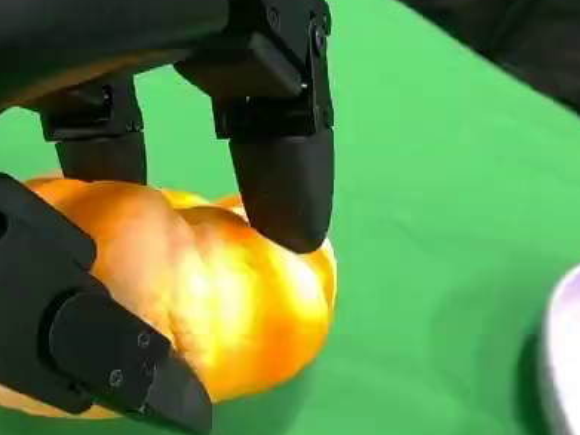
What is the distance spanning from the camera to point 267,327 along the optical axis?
14.3 cm

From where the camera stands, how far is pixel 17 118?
23.8cm

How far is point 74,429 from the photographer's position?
0.509ft

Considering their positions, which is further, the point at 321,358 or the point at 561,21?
the point at 561,21

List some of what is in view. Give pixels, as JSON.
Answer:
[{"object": "bread", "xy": [203, 296]}]

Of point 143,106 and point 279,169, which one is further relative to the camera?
point 143,106

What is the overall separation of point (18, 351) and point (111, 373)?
0.061 feet

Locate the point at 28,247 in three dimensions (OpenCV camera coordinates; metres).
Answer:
(-0.041, 0.005, 0.088)

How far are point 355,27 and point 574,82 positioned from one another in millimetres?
582

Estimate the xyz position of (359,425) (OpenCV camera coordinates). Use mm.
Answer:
(22, 67, 192)

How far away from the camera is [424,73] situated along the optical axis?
430mm

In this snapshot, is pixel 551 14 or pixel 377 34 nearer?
pixel 377 34

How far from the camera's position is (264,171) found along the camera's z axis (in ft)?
0.461

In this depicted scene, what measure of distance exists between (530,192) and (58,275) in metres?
0.316

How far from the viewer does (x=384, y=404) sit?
0.202 m

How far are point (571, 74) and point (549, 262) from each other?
688 millimetres

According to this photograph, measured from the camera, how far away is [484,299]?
0.867 feet

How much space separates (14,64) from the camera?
5.8 cm
